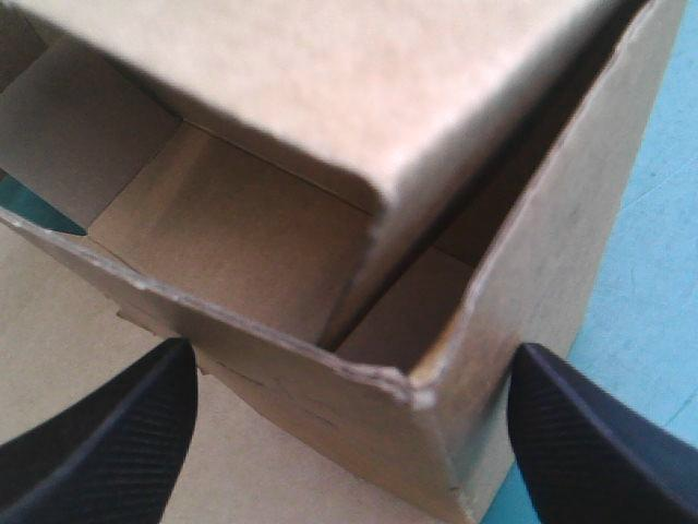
What's the camera depth reading for the spot at 502,407 in cm? No need to be exact.
=> 13 centimeters
Please tell me the depth of the spot at 40,396 as seen from the camera. Answer in cm. No need to be exact.
=> 30 centimeters
How far from the spot at 671,334 is the spot at 502,407 in cm? No need to be exact.
=> 14 centimeters
